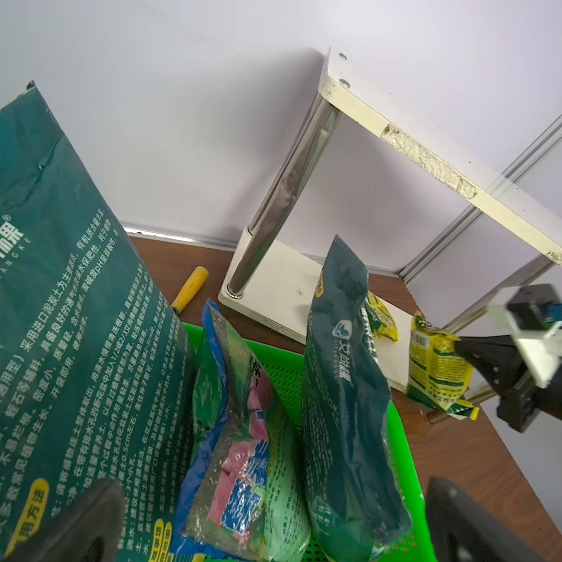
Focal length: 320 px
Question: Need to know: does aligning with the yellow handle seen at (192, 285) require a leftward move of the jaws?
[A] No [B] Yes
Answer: B

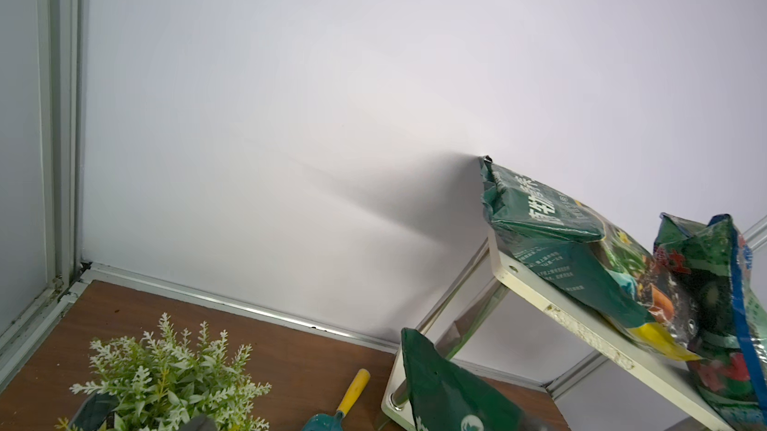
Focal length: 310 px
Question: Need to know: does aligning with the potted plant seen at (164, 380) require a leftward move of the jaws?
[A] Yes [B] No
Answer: A

